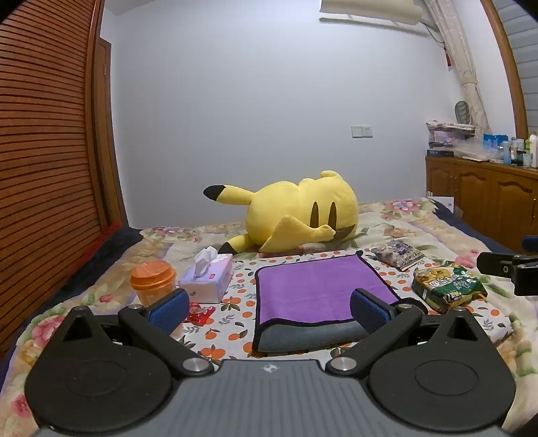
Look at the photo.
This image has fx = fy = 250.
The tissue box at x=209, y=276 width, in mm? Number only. 104
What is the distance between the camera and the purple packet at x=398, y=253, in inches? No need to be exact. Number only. 24
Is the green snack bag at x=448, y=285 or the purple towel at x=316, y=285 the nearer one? green snack bag
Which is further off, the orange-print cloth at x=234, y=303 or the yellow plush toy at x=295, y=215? yellow plush toy
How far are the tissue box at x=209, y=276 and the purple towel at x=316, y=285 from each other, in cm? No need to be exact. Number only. 24
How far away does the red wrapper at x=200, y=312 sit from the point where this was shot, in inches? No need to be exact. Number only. 19
